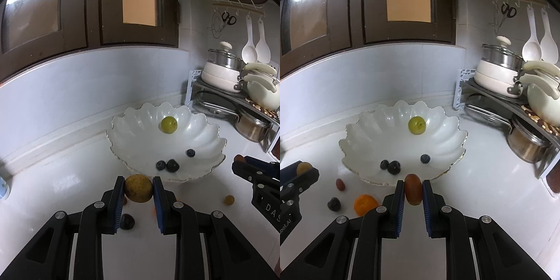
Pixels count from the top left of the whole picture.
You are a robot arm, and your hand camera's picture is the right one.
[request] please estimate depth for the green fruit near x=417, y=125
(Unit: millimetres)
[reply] ~345 mm
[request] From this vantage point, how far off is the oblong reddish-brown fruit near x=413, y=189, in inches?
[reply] ~4.3 in
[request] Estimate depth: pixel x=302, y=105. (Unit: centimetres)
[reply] ~29.0 cm
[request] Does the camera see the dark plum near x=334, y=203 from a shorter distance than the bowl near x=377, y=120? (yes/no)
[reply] yes
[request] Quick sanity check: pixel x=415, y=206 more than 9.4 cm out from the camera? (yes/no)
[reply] yes
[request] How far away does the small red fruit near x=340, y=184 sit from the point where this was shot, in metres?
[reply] ~0.233 m
